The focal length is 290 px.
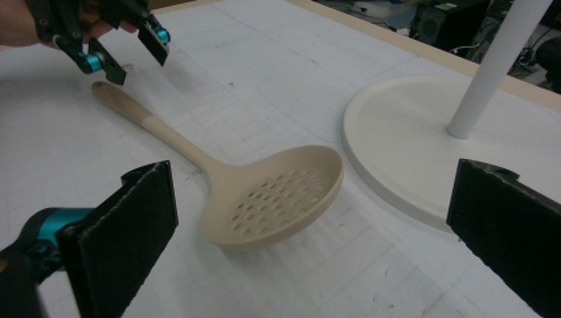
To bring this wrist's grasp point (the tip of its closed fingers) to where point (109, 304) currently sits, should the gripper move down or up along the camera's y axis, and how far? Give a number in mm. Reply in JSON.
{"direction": "down", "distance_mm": 23}

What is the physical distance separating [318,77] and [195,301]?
0.282 meters

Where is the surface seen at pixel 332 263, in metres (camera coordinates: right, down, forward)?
(0.034, 0.068, 0.187)

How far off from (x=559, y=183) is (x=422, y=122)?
0.106 meters

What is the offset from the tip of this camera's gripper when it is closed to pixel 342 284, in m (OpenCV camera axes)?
(0.029, 0.071, 0.064)

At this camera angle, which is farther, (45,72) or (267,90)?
(45,72)

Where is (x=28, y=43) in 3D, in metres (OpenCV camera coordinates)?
(-0.264, -0.121, 0.300)

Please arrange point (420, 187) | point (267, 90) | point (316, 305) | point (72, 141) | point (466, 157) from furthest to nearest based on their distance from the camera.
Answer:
point (267, 90) → point (72, 141) → point (466, 157) → point (420, 187) → point (316, 305)

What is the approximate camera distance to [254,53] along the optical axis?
0.411 m

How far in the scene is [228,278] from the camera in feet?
0.594

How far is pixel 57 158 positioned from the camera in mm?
263

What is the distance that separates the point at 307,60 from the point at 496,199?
1.147ft

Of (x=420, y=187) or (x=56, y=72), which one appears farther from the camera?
(x=56, y=72)

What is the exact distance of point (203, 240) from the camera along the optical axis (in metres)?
0.200

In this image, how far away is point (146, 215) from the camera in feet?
0.233

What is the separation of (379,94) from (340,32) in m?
0.205

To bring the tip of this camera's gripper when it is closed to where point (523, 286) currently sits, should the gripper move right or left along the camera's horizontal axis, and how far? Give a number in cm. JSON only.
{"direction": "right", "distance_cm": 4.9}

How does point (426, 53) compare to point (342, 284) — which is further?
point (426, 53)

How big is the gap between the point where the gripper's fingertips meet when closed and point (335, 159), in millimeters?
86

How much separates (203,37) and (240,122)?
0.776ft

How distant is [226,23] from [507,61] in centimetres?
42.1

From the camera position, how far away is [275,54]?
40.5 cm

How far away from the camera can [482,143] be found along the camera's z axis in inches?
9.72

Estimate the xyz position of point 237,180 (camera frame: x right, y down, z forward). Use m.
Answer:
(-0.034, 0.018, 0.233)

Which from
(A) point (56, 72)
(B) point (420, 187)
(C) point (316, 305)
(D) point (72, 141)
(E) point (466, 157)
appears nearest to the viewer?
(C) point (316, 305)

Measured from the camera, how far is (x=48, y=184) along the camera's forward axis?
0.240m

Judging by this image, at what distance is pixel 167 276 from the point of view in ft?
0.598
